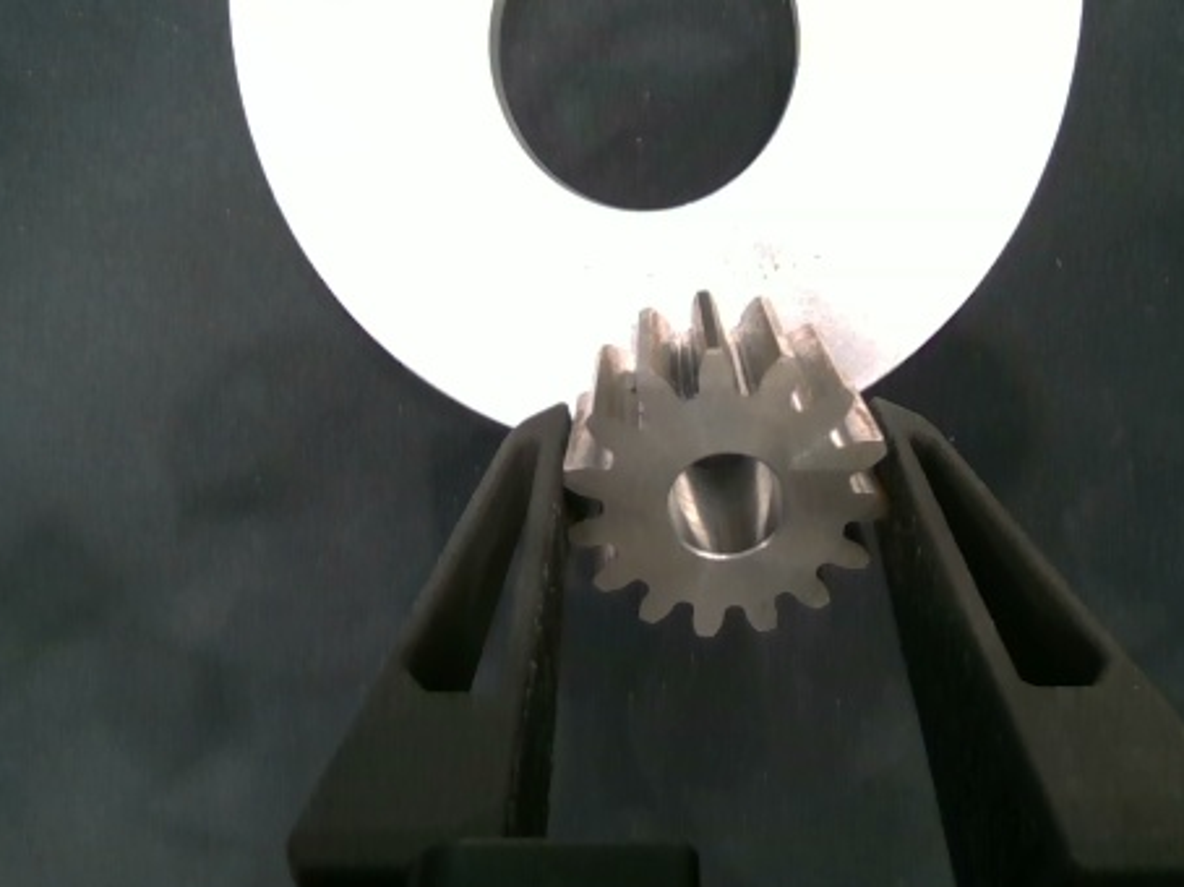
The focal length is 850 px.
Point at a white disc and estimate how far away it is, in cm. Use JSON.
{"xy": [369, 236], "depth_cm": 15.0}
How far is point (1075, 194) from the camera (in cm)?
14.5
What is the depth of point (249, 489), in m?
0.176
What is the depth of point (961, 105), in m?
0.134
